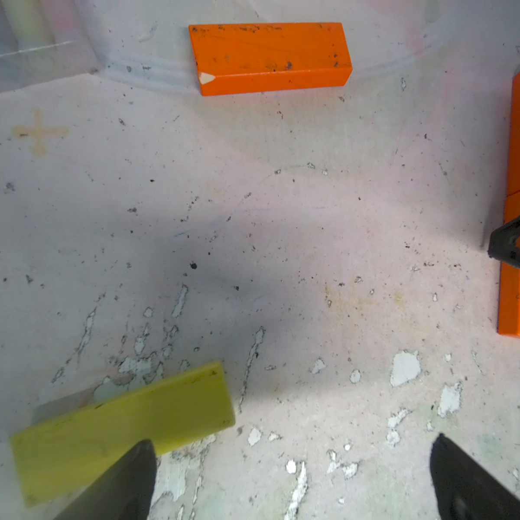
The yellow block at pixel (x=119, y=427) lies to the gripper's left.
To be level with the yellow block at pixel (x=119, y=427), the gripper must still advance 2.4 cm.
